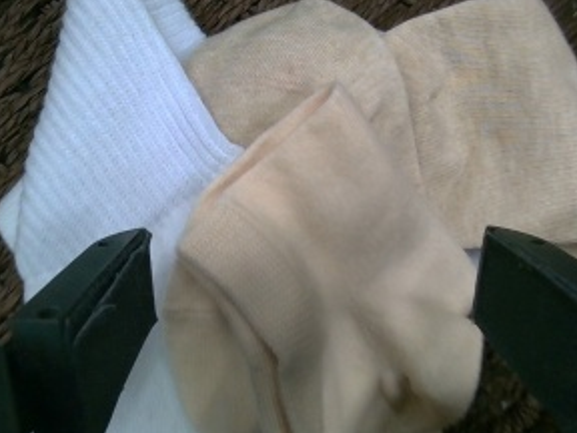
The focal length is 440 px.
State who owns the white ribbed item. Can't tell from the photo.
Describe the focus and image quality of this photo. The image is somewhat soft and grainy, with slight blur on the nearest fabric.
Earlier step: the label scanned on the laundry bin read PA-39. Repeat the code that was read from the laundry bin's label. PA-39
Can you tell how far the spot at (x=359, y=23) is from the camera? 0.134 m.
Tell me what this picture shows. Two dark gripper fingers reach toward a pile of beige and white knitted fabric items, possibly socks, lying on a brown woven surface.
